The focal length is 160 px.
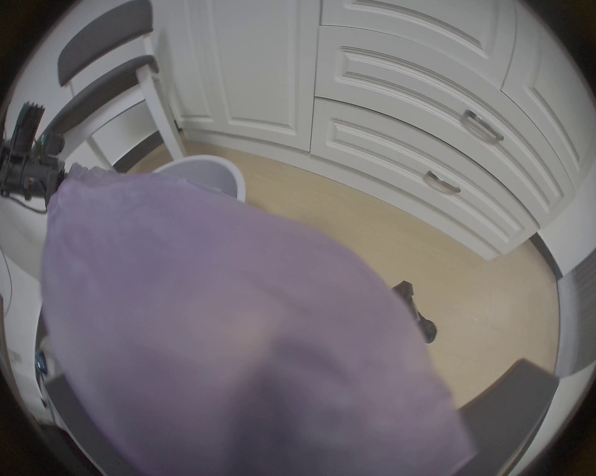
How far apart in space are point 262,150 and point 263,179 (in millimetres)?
151

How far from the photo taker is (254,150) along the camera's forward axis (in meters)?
0.60

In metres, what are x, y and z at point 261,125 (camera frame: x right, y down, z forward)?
(-0.127, -0.393, 0.483)

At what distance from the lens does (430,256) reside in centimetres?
40.1

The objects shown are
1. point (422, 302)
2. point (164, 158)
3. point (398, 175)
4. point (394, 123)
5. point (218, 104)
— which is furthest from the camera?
point (164, 158)

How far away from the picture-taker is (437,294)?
34.3cm

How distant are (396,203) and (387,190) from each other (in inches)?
2.39

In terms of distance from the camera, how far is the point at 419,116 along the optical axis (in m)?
0.25

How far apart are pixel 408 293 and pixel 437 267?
33.2cm

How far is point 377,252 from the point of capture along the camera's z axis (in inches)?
15.95

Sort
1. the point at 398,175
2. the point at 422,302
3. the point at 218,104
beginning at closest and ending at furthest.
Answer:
the point at 422,302, the point at 398,175, the point at 218,104

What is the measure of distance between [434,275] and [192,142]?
4.001 ft

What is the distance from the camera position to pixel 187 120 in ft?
1.91

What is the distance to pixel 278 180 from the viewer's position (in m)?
0.54

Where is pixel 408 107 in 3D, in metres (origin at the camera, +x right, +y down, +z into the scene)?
(0.243, -0.286, 0.246)

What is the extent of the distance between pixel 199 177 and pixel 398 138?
447mm

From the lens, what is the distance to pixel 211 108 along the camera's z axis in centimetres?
48.3

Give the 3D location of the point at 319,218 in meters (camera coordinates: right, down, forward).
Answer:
(0.064, -0.059, 0.456)

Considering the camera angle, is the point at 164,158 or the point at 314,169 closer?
the point at 314,169

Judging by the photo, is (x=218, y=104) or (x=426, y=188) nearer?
(x=426, y=188)

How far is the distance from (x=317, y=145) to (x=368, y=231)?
0.997 ft

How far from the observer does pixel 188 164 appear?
217mm

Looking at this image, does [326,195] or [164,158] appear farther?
[164,158]
